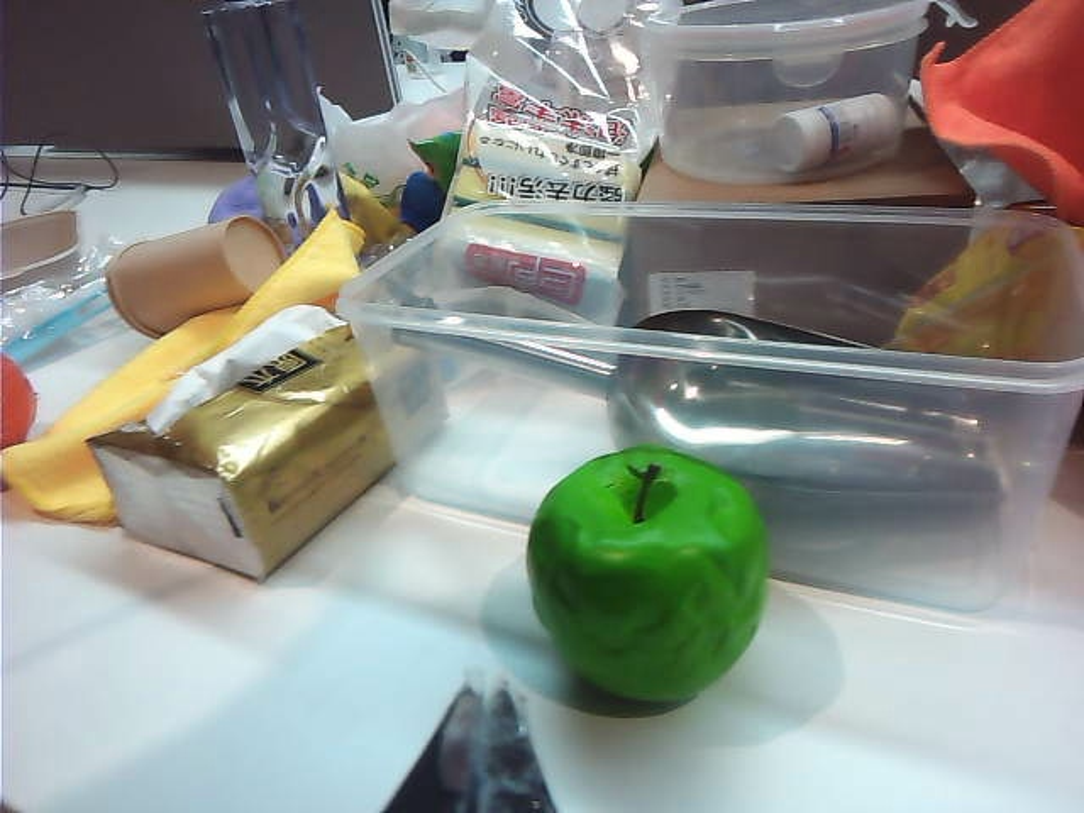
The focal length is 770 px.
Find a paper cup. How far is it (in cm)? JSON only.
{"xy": [166, 280], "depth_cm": 50.9}
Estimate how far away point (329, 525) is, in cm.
36.2
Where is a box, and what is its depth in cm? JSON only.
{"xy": [898, 464], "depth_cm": 25.4}
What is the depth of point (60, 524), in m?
0.389
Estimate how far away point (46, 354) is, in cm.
55.9
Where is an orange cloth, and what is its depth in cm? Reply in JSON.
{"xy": [1006, 97], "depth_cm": 34.0}
